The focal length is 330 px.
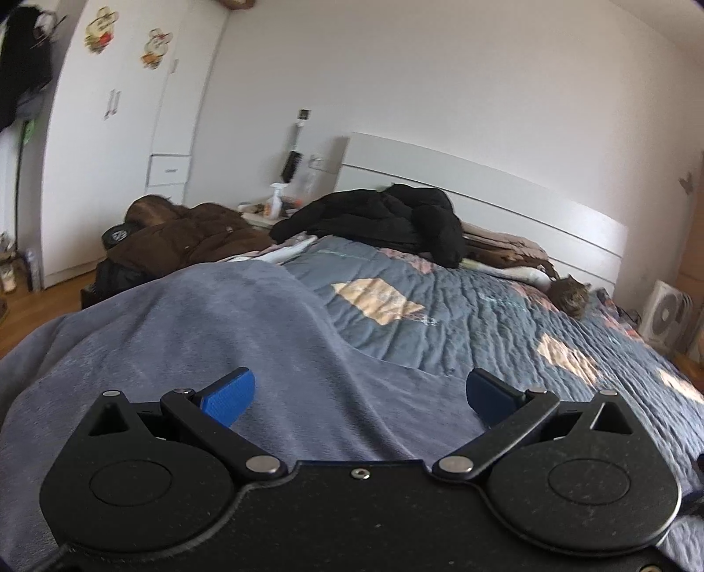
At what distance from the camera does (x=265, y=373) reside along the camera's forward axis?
331 mm

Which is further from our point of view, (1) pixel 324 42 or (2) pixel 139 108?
(1) pixel 324 42

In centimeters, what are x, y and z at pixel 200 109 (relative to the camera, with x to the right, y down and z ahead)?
(-107.1, -121.3, 178.3)

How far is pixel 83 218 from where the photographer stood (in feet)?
3.950

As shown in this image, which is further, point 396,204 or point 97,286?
point 396,204

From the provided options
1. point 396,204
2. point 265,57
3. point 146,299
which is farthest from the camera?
point 265,57

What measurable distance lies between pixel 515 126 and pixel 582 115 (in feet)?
1.493

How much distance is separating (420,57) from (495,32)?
1.624ft

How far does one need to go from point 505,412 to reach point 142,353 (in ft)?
1.022

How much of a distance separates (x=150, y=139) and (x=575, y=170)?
7.923 ft

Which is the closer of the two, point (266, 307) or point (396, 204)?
point (266, 307)

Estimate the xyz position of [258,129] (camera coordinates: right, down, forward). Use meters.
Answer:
(-0.611, -0.977, 1.763)

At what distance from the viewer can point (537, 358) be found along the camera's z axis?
0.669m

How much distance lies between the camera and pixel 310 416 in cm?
32.5

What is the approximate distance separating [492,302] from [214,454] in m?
1.007

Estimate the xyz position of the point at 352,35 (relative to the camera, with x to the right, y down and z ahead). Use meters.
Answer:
(-0.043, -1.479, 1.490)

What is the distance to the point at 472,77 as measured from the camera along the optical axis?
4.720 feet

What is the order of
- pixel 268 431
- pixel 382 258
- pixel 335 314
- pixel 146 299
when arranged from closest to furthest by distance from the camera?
pixel 268 431 → pixel 146 299 → pixel 335 314 → pixel 382 258

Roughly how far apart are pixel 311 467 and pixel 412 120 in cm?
181.2

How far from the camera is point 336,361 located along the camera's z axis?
392mm

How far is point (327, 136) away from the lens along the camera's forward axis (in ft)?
5.576

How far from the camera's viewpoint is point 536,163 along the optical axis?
148.6 centimetres

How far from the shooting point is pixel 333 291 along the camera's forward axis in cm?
74.6
